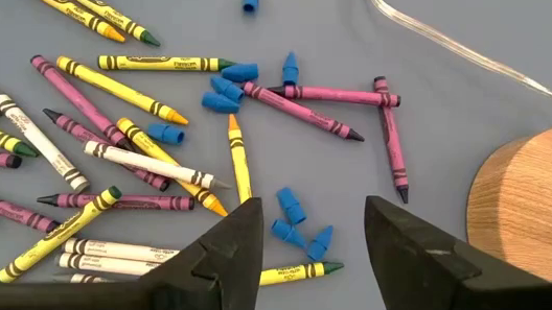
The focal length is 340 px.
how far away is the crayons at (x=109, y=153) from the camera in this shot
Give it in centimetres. 20 centimetres
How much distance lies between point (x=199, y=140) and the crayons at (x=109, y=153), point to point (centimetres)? 5 centimetres
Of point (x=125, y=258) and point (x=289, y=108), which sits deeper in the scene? Point (x=289, y=108)
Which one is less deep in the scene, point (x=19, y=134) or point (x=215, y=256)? Point (x=215, y=256)
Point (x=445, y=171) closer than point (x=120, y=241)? No
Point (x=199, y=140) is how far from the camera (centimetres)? 23 centimetres
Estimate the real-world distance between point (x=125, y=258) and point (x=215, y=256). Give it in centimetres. 16 centimetres
